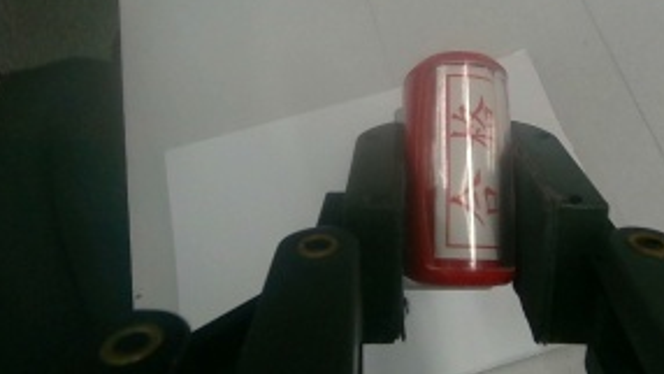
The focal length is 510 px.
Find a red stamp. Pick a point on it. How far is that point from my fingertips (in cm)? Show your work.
Where the fingertips would meet: pixel (447, 166), depth ≈ 11.2 cm
Red stamp: pixel (463, 168), depth ≈ 9.2 cm
Ahead = object depth - fingertip depth = 9.2 - 11.2 = -2.0 cm
Right of the fingertips ≈ 0.1 cm
Down from the fingertips ≈ -0.1 cm
Distance = √(ahead² + right² + down²) = √((-2.0)² + 0.1² + (-0.1)²) = 2.0 cm
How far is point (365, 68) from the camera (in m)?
0.208
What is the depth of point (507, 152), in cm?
9.5
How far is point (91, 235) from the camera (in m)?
0.240
